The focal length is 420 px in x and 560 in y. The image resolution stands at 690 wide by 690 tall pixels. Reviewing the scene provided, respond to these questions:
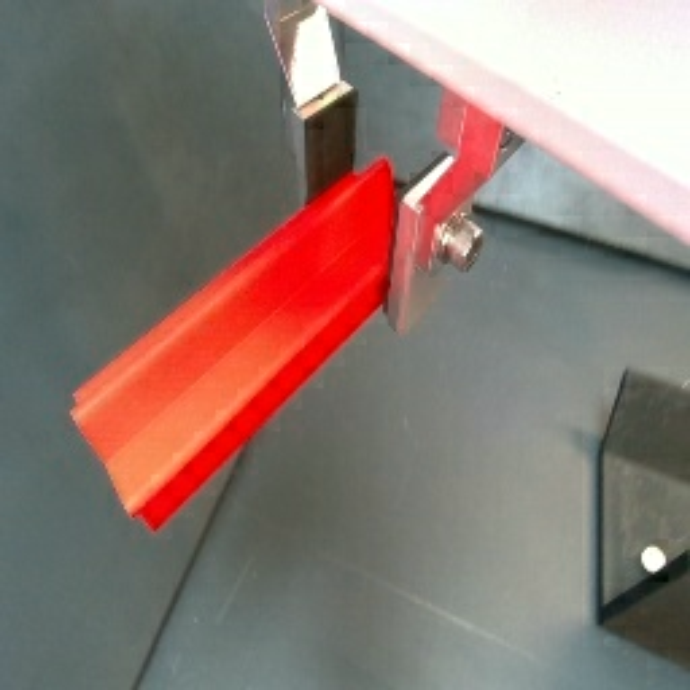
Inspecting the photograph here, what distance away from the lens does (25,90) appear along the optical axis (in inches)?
7.92

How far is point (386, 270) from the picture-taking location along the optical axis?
0.139m

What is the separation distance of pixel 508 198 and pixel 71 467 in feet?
1.117

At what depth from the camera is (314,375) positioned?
0.291 m

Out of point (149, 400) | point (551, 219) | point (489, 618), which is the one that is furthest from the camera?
point (551, 219)

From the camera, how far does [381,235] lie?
0.144 metres

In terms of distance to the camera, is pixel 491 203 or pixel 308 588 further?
pixel 491 203

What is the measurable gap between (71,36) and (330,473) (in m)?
0.228

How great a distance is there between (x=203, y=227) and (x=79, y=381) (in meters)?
0.097

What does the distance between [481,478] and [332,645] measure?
11.3 centimetres

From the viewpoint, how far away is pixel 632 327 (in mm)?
308

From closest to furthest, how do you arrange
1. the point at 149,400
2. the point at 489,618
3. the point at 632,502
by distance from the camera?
1. the point at 149,400
2. the point at 489,618
3. the point at 632,502

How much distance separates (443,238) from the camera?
0.403 ft

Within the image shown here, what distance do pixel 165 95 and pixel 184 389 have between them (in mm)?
194

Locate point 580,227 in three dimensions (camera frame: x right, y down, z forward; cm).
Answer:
(19.9, -7.4, 34.1)

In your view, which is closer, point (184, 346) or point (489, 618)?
point (184, 346)

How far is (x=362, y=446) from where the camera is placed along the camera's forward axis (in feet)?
0.873

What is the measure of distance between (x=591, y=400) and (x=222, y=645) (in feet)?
0.832

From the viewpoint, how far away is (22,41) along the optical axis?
0.203 meters

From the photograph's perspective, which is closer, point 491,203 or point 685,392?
point 685,392

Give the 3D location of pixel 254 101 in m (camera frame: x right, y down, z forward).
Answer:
(-0.058, -0.131, 0.297)

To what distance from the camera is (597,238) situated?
33.9cm

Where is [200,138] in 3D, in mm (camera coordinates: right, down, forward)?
(-85, -99, 264)
